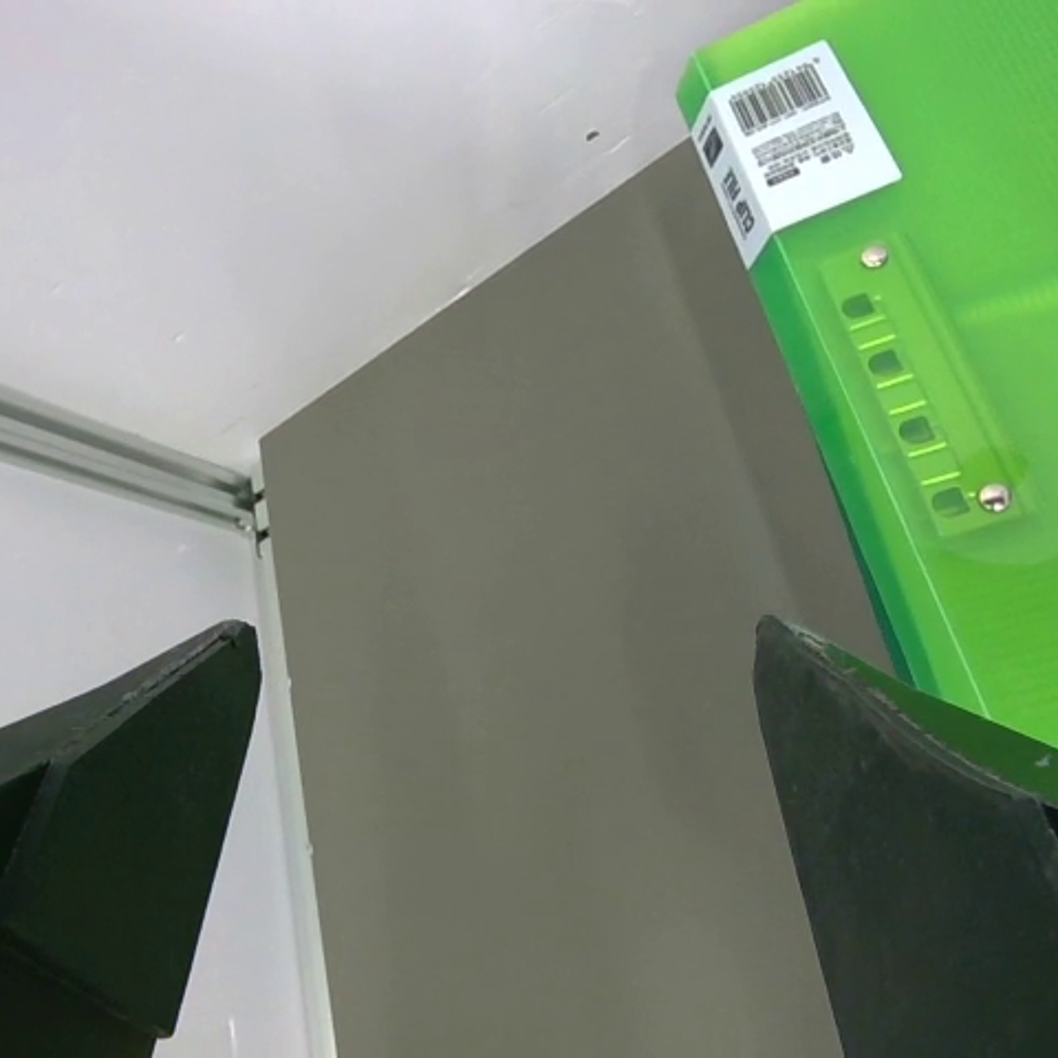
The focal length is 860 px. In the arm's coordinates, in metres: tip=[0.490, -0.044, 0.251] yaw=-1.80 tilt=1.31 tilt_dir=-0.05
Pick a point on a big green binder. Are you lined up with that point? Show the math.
Big green binder: pixel (981, 318)
Going straight down, the gripper lands at: (855, 768)
Offset right in the picture ~ 0.078 m
Offset up in the picture ~ 0.110 m
Picture right, in the arm's axes = (cos(yaw), sin(yaw)) = (cos(-1.80), sin(-1.80)) = (-0.227, -0.974)
Picture up, in the arm's axes = (-sin(yaw), cos(yaw)) = (0.974, -0.227)
Move = offset right * picture right + offset up * picture up = 0.078 * (-0.227, -0.974) + 0.110 * (0.974, -0.227) = (0.089, -0.101) m
Target = tip + move = (0.490, -0.044) + (0.089, -0.101) = (0.579, -0.145) m
Length of the move = sqrt(0.089**2 + (-0.101)**2) = 0.135 m
Lined up (within 0.02 m)? 0.135 >= 0.02, so no
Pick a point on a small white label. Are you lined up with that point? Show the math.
Small white label: pixel (790, 164)
Going straight down, the gripper lands at: (855, 768)
Offset right in the picture ~ 0.037 m (measured parallel to the ground, though from here the point appears left of the landing spot)
Offset up in the picture ~ 0.176 m
Picture right, in the arm's axes = (cos(yaw), sin(yaw)) = (cos(-1.80), sin(-1.80)) = (-0.227, -0.974)
Picture up, in the arm's axes = (-sin(yaw), cos(yaw)) = (0.974, -0.227)
Move = offset right * picture right + offset up * picture up = 0.037 * (-0.227, -0.974) + 0.176 * (0.974, -0.227) = (0.163, -0.076) m
Target = tip + move = (0.490, -0.044) + (0.163, -0.076) = (0.653, -0.120) m
Length of the move = sqrt(0.163**2 + (-0.076)**2) = 0.180 m
Lined up (within 0.02 m)? 0.180 >= 0.02, so no
